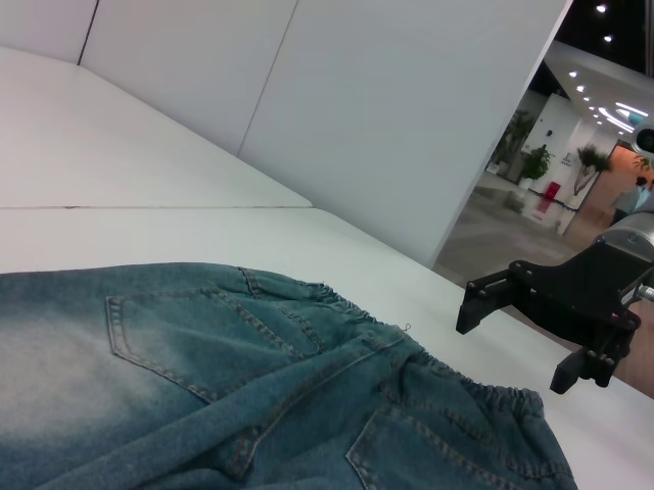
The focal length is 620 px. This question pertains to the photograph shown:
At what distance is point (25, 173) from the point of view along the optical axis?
594 mm

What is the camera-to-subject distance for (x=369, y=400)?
0.417 m

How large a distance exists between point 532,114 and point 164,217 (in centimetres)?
415.4

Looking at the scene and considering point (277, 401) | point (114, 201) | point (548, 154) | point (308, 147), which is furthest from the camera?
point (548, 154)

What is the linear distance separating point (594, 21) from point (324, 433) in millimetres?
4928

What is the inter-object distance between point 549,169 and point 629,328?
166.57 inches

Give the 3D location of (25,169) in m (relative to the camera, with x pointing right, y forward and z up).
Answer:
(-0.283, 0.603, 0.076)

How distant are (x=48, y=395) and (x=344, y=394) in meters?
0.176

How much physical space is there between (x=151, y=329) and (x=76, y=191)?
25.7 centimetres

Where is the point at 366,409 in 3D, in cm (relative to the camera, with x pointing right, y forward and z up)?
(3.0, 41.0, -10.6)

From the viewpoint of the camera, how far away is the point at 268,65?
101.3cm

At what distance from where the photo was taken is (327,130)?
974 millimetres

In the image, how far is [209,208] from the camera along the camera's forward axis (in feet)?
2.386

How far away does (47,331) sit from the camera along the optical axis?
0.365 m

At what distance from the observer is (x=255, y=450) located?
32.1 centimetres

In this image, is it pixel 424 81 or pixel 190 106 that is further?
pixel 190 106

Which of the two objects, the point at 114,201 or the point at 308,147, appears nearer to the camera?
the point at 114,201

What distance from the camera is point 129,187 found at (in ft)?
2.227

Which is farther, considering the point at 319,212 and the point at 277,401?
the point at 319,212

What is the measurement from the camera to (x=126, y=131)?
2.972 feet

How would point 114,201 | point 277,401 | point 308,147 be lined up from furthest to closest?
point 308,147
point 114,201
point 277,401

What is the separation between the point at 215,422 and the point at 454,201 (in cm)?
65.5

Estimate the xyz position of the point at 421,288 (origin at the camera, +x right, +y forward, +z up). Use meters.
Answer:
(0.128, 0.788, -0.051)
